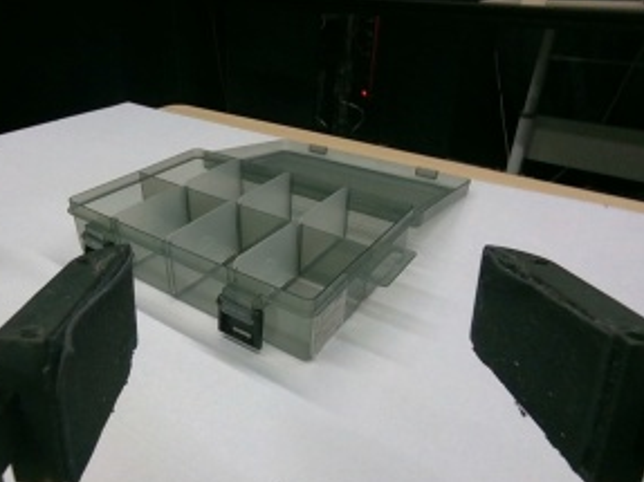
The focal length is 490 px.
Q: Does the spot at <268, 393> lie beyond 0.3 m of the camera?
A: no
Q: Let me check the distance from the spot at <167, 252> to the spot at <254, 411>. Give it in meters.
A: 0.105 m
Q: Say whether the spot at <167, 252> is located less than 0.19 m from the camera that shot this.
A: no
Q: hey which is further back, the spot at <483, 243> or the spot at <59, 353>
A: the spot at <483, 243>
